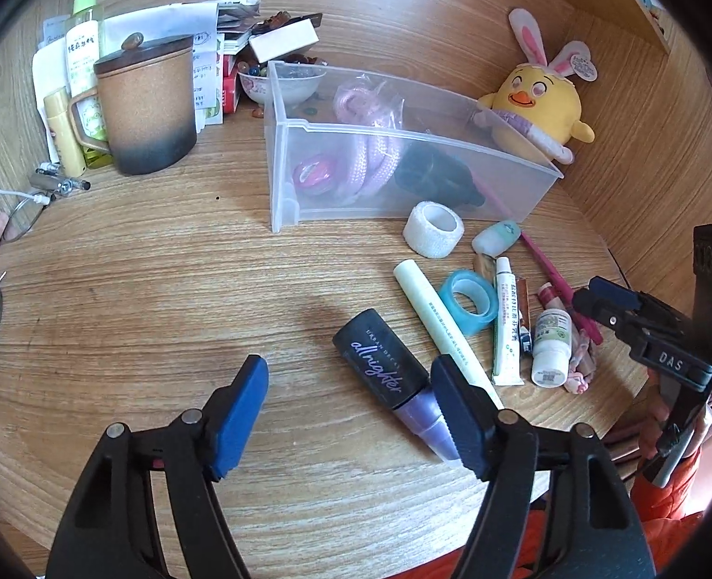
Compare the depth of the spot at [516, 382] and the spot at [567, 119]; which is closer to the camera?
Answer: spot at [516, 382]
Compare the depth of the spot at [437, 331] and the spot at [441, 201]; which is closer to the camera?
Answer: spot at [437, 331]
Compare the depth of the spot at [278, 210] and the spot at [566, 452]; which is closer to the camera?
Answer: spot at [566, 452]
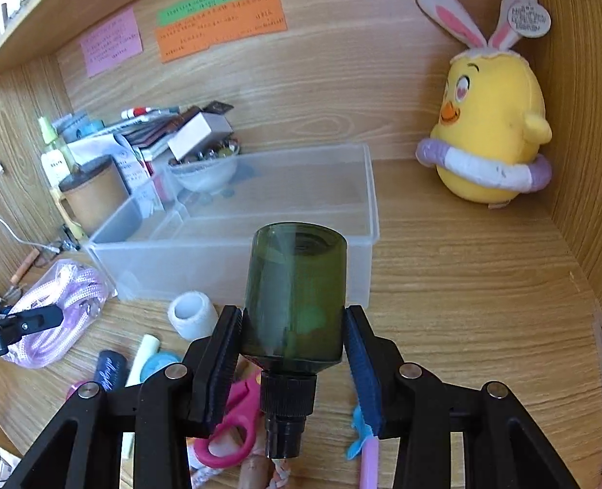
Compare the depth of the spot at [451, 78] and the spot at [508, 280]; which is closer to the camera?
Answer: spot at [508, 280]
Compare the depth of the spot at [351, 185] and the spot at [98, 64]; which is closer to the camera?
Answer: spot at [351, 185]
Compare the depth of the spot at [101, 327] and the spot at [188, 12]; which is closer to the camera?
Answer: spot at [101, 327]
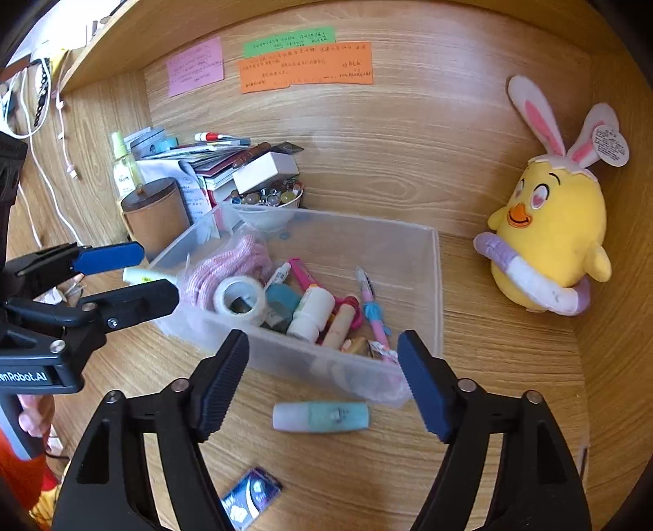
Compare the depth of the spot at [432, 362] and the spot at [353, 170]; which is closer to the camera?
Answer: spot at [432, 362]
Compare the depth of the spot at [354, 378] and the spot at [389, 286]; which is closer to the camera?
Answer: spot at [354, 378]
Compare the depth of the spot at [199, 341] and the spot at [158, 140]; which is closer to the camera?
Answer: spot at [199, 341]
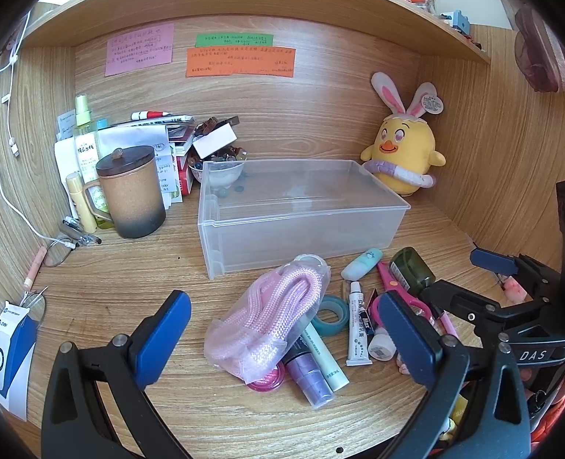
Compare the depth of the spot at [168, 311] and the spot at [369, 221]; which is closer to the camera?
Answer: spot at [168, 311]
Compare the depth of the spot at [286, 384] and the spot at [401, 78]; which is closer to the camera?
Answer: spot at [286, 384]
Compare the depth of the spot at [371, 276] and the spot at [321, 303]; which is closer to the camera?
Answer: spot at [321, 303]
